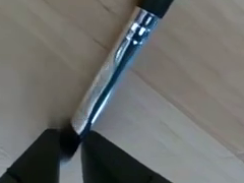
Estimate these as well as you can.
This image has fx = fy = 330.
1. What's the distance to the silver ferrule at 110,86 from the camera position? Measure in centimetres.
10.7 cm
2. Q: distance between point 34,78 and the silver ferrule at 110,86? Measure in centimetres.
2.4 cm
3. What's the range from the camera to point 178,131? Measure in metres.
0.120 m
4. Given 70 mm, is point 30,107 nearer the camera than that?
nope
